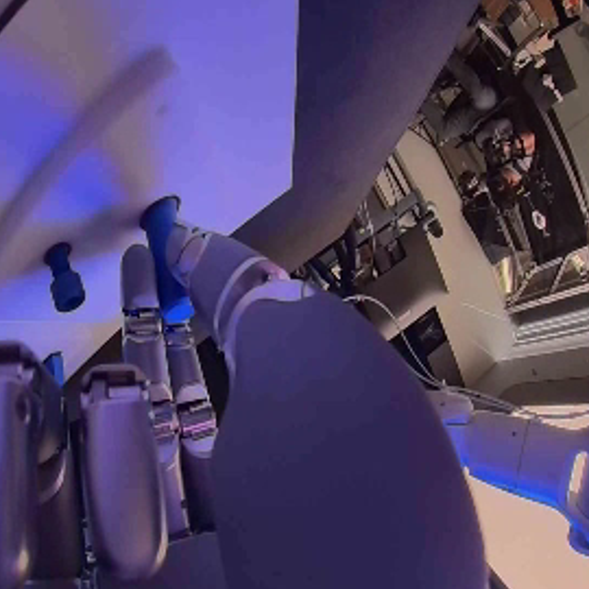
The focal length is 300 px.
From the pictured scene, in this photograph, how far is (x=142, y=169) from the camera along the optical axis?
0.10 m

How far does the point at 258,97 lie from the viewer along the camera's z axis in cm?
12.7

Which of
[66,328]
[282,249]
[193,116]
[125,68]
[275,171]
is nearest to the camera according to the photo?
[125,68]

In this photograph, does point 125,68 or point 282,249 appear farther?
point 282,249

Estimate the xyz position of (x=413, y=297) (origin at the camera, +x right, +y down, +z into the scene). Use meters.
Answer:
(0.592, 0.000, 1.422)

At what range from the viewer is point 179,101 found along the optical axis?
3.77 inches

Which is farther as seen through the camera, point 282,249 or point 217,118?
point 282,249

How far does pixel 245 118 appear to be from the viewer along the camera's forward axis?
134mm

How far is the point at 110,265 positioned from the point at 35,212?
6.4cm

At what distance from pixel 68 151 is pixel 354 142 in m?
0.24

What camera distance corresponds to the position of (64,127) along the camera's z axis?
66mm

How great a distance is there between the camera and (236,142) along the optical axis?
5.67 inches

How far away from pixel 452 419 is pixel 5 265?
0.51m

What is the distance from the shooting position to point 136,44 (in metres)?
0.07

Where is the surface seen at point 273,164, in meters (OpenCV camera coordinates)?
(-0.012, -0.070, 0.193)

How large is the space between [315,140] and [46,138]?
0.18 metres

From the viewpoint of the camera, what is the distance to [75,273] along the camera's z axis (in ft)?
0.31

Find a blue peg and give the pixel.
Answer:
(162, 251)
